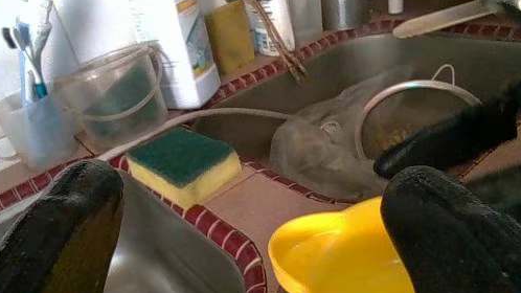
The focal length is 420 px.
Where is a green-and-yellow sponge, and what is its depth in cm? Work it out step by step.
Location: (184, 164)
Edge pixels: (147, 186), (227, 145)
Size in the image = sqrt((227 - 147)^2 + (186 - 145)^2) = 90 px
Actual size ≈ 8.4 cm
Distance from the camera = focal length * actual size / size in the image = 420 * 8.4 / 90 = 39.2 cm
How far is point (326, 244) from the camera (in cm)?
21.8
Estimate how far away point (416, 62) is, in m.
0.650
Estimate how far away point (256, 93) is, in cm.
59.2
